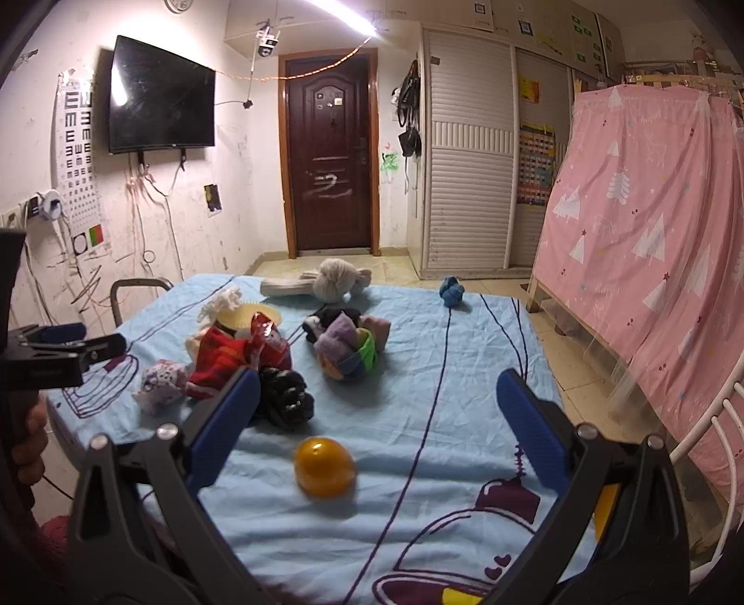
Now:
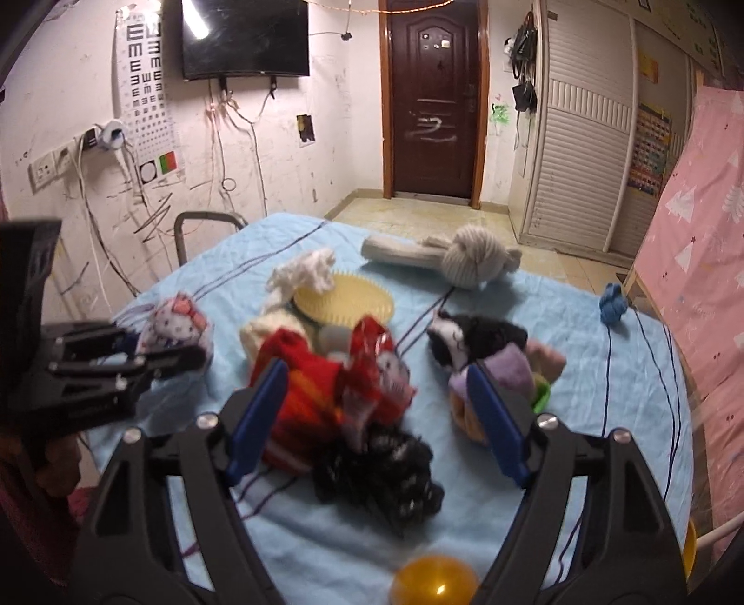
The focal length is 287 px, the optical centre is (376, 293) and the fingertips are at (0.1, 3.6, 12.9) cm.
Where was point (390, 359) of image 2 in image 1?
[274, 333]
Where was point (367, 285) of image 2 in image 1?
[264, 308]
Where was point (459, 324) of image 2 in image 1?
[316, 315]
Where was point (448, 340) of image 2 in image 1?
[311, 325]
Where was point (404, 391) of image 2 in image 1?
[281, 344]
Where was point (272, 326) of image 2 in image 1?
[206, 333]
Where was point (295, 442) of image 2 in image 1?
[225, 382]
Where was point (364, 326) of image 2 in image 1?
[256, 316]
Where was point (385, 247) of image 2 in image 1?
[276, 284]
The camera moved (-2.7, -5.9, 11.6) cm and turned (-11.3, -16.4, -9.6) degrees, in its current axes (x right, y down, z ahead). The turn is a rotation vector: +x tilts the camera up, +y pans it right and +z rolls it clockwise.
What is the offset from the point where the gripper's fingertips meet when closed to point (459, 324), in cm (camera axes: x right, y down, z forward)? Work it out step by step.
Match in image 1: (316, 315)
Lens distortion: small
Corrected for the turn = (316, 315) rotated by (11.3, 16.4, 9.6) degrees = (401, 255)
Parallax in y = 255 - 324 = -69 px
Pixels from centre = 255 - 293 = -38 px
Depth = (focal length * move down - pixels from centre * move ahead) / parallax = (287 * (-5.9) - (-38) * 11.6) / (-69) = (-1693.3 - (-440.8)) / (-69) = -1252.5 / (-69) = 18.2 cm
Right of the camera: about 5.4 cm
Down from the camera: about 2.0 cm
Offset = (right, down, depth) - fingertips = (5.4, 2.0, 18.2) - (0.1, 3.6, 12.9) = (5.3, -1.6, 5.3) cm
Is that point where the fingertips would close? no
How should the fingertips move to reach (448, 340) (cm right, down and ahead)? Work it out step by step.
Match in image 1: (311, 325)
Lens distortion: small
Corrected for the turn = (311, 325) rotated by (11.3, 16.4, 9.6) degrees = (395, 264)
Parallax in y = 264 - 340 = -76 px
Pixels from centre = 264 - 293 = -29 px
Depth = (focal length * move down - pixels from centre * move ahead) / parallax = (287 * (-5.9) - (-29) * 11.6) / (-76) = (-1693.3 - (-336.4)) / (-76) = -1356.9 / (-76) = 17.9 cm
Right of the camera: about 4.6 cm
Down from the camera: about 3.0 cm
Offset = (right, down, depth) - fingertips = (4.6, 3.0, 17.9) - (0.1, 3.6, 12.9) = (4.5, -0.6, 5.0) cm
Is that point where the fingertips would close? no
